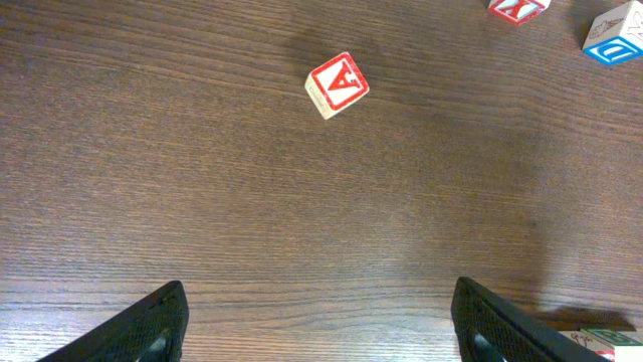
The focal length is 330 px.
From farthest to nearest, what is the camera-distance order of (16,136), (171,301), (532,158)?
(532,158) > (16,136) > (171,301)

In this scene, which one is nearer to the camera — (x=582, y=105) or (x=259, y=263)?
(x=259, y=263)

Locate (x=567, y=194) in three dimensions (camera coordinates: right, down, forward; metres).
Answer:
(0.208, 0.011, 0.274)

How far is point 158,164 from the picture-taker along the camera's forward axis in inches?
8.73

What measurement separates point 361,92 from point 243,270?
148 millimetres

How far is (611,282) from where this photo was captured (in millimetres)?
283

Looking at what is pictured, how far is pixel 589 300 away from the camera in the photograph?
0.280 metres

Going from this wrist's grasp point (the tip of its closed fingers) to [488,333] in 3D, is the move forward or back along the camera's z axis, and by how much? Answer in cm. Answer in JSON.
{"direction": "back", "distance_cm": 2.0}

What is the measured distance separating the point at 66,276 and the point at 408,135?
25.7cm

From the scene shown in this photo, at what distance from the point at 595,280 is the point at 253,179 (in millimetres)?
303

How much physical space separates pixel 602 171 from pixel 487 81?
132mm

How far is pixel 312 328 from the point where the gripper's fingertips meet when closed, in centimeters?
16.4

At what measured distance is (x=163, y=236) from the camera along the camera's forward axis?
223mm

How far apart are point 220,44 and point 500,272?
278mm

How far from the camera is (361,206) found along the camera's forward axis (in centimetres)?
24.5

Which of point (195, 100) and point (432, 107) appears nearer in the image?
point (195, 100)

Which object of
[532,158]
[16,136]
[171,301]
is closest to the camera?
[171,301]

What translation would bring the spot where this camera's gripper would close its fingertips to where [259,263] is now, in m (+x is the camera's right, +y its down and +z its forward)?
(-0.044, 0.025, 0.139)

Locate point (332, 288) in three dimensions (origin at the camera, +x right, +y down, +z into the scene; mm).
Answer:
(7, 79, 243)

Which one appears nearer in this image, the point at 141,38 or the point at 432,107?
the point at 141,38

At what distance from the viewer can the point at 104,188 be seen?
0.711 ft

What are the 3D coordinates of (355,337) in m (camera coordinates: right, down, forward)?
(0.025, 0.118, 0.247)

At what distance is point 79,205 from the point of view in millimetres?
214

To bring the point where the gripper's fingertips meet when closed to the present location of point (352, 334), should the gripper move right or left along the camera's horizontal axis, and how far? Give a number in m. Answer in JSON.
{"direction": "right", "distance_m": 0.023}

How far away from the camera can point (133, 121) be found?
219 millimetres

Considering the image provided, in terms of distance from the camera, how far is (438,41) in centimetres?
25.3

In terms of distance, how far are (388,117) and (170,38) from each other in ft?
0.537
